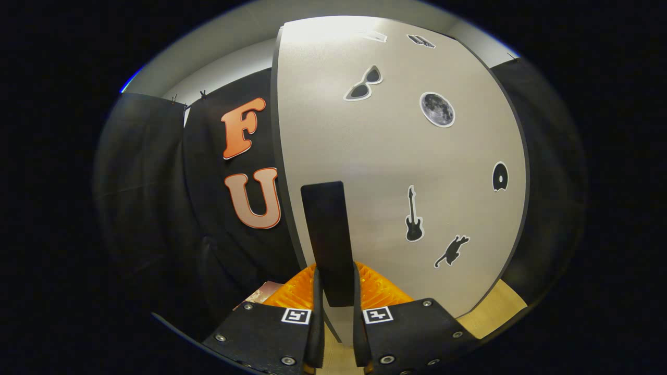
<question>Tell which is farther away: the shoe cabinet door at (396, 157) or the dark upright handle at (328, 234).</question>
<answer>the shoe cabinet door</answer>
<question>is pixel (447, 117) nearer to camera compared to pixel (323, 216)
Yes or no?</question>
<answer>no</answer>
<question>distance camera pixel (348, 279)
(in cm)</question>
<answer>12.3 cm</answer>
<question>Can you estimate how far the shoe cabinet door at (396, 157) is from the dark upright handle at (328, 234) (cm)?</question>
<answer>10.2 cm</answer>
<question>Q: distance between pixel (325, 154) and pixel (304, 130) (cm)?</question>
<answer>3.5 cm</answer>
<question>How far from pixel (323, 216) is pixel (445, 95) (cm)?</question>
<answer>19.8 cm</answer>
<question>Please estimate how far pixel (447, 211) lies from pixel (348, 279). (in cm)</question>
<answer>12.9 cm</answer>
